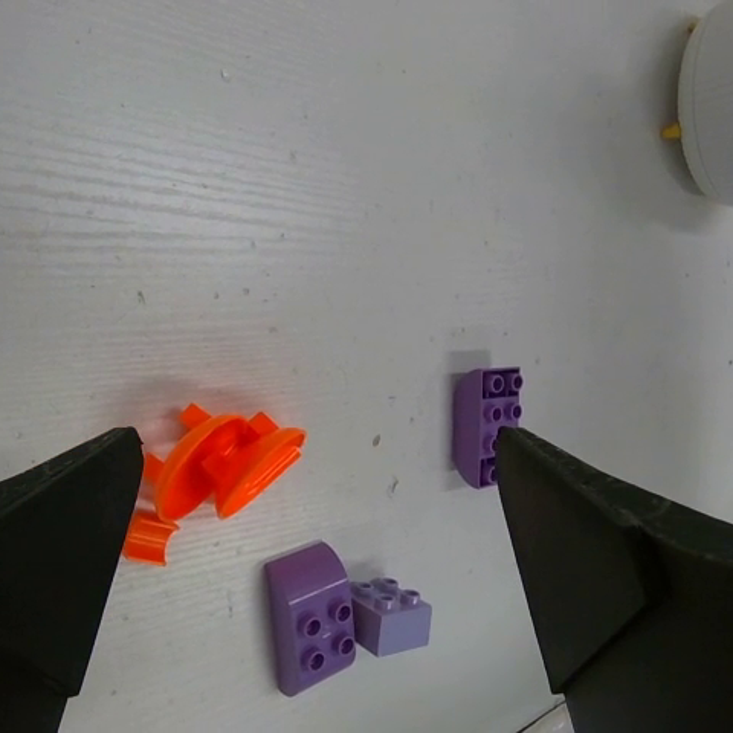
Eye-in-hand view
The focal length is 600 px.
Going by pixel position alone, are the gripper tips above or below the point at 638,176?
Below.
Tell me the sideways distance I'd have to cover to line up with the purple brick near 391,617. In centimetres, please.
3.0 cm to the right.
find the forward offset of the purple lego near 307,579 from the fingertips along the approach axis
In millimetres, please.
12 mm.
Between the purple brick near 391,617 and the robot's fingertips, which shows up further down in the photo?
The purple brick near 391,617.
